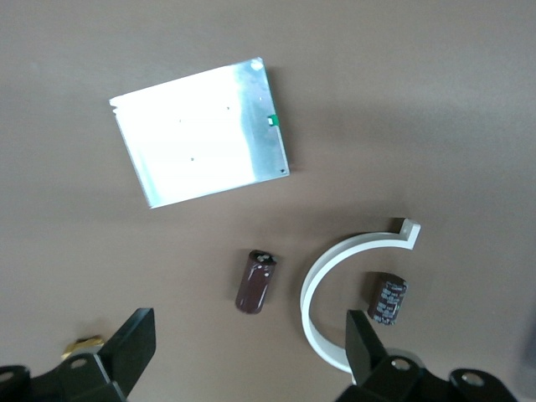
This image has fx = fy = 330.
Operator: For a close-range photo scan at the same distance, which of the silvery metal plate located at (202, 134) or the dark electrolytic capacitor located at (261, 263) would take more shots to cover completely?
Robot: the silvery metal plate
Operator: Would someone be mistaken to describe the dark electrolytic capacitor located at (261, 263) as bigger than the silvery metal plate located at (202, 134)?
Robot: yes
